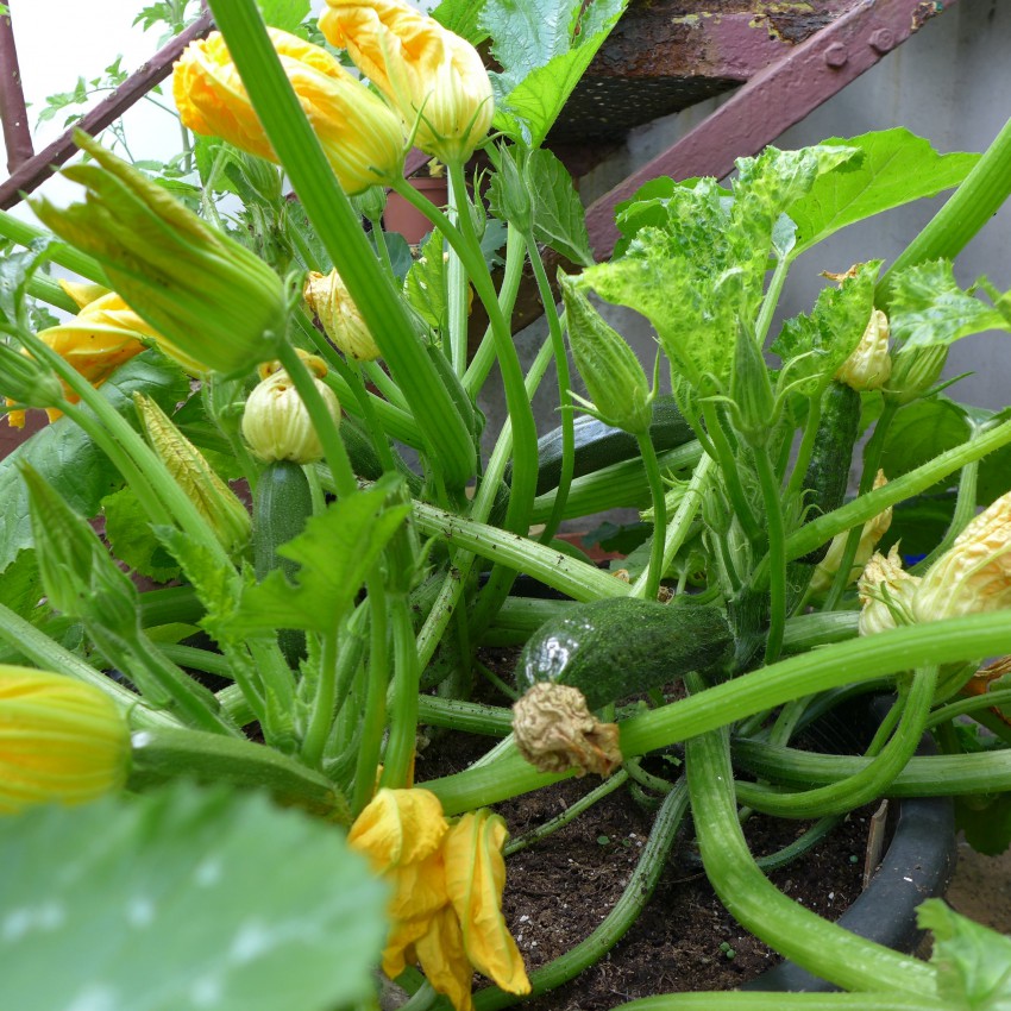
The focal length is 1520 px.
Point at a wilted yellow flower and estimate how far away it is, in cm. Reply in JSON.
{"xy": [171, 267], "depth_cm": 62.8}
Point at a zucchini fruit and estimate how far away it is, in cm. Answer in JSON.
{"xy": [622, 647], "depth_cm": 80.2}
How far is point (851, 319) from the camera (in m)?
0.832
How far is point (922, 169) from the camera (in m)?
0.989
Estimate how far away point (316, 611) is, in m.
0.672
